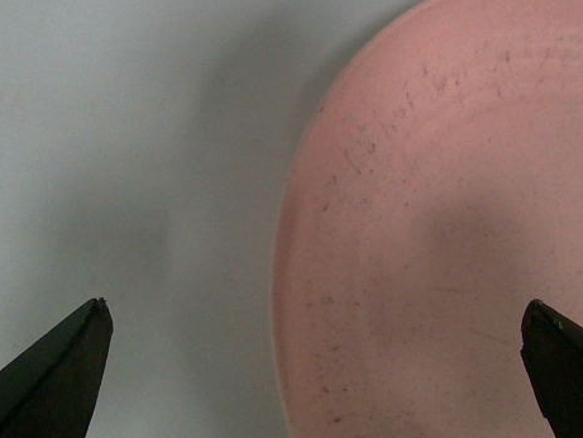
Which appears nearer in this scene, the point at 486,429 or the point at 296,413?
the point at 296,413

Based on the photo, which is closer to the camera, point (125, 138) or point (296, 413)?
point (296, 413)

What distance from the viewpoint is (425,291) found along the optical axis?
0.168 meters

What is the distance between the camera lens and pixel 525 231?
0.179 metres

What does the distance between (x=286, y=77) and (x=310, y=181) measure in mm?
50

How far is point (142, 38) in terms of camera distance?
0.180m

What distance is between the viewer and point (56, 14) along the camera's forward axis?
177mm

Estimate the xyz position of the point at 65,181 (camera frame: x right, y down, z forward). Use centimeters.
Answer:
(-7.6, -1.3, 16.5)

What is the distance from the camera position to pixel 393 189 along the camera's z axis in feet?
0.563

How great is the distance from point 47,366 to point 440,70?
6.07 inches

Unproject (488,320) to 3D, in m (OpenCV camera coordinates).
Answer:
(0.064, 0.033, 0.170)

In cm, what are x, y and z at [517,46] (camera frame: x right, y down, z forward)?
(8.2, -6.3, 18.5)

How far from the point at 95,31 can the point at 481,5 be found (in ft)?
0.448

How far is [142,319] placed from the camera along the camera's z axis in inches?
6.28

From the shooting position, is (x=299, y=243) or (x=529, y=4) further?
(x=529, y=4)

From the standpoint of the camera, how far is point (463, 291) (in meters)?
0.170

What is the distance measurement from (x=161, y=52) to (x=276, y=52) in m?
0.043

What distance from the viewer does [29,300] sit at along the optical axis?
155mm

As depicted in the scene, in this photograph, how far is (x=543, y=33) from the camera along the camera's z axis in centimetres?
18.5

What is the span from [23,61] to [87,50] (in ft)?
0.075

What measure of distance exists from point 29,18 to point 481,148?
0.558 feet
